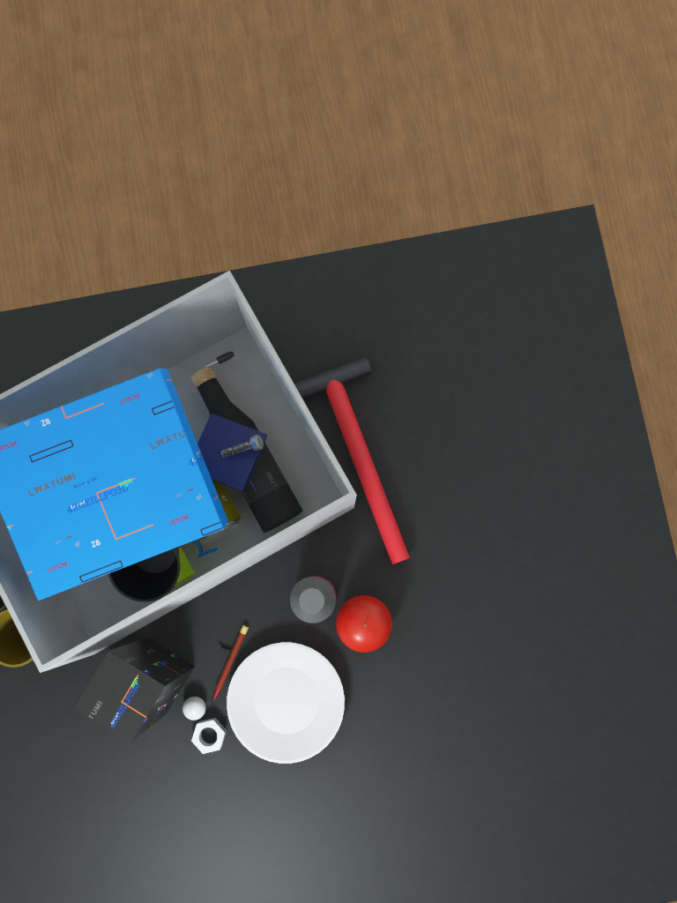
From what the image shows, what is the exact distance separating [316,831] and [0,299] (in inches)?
60.51

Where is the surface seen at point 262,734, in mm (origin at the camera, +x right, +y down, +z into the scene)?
(-100, 371, 1201)

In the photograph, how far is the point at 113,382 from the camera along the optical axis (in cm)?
119.8

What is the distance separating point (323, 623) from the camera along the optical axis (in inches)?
48.35

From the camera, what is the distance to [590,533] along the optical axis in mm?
1242

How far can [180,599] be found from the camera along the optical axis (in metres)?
1.100

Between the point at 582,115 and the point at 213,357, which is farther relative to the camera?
the point at 582,115

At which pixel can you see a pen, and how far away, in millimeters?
[230,660], 1214 millimeters

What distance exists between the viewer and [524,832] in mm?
1193

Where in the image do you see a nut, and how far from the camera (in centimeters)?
(201, 742), 119.2 centimeters

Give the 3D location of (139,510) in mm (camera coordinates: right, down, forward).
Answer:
(-223, 66, 1026)

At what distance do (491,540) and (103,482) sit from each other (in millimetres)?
526

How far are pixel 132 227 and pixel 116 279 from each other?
0.443 feet

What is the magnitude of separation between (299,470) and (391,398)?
0.163m

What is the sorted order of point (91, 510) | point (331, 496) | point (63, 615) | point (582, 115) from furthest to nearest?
point (582, 115) > point (331, 496) > point (63, 615) > point (91, 510)

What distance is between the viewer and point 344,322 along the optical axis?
50.46 inches

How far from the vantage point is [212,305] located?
3.696 feet

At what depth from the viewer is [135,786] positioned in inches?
47.31

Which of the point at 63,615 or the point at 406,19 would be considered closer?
the point at 63,615
